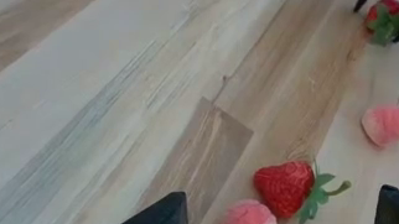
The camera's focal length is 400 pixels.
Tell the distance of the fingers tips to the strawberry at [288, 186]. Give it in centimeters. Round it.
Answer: 11 centimeters
